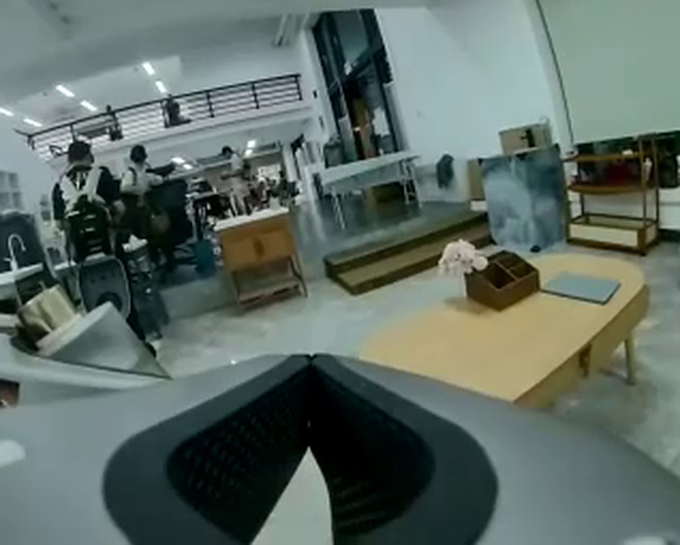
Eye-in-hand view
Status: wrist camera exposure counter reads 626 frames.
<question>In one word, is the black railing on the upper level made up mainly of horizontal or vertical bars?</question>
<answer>Horizontal</answer>
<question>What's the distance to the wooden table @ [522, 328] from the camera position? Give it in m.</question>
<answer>0.84 metres</answer>
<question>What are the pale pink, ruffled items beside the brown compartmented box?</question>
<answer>Flowers</answer>
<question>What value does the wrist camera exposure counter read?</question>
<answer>626 frames</answer>
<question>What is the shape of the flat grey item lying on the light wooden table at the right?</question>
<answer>The flat grey item is rectangular.</answer>
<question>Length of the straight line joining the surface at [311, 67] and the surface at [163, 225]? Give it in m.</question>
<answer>3.06 metres</answer>
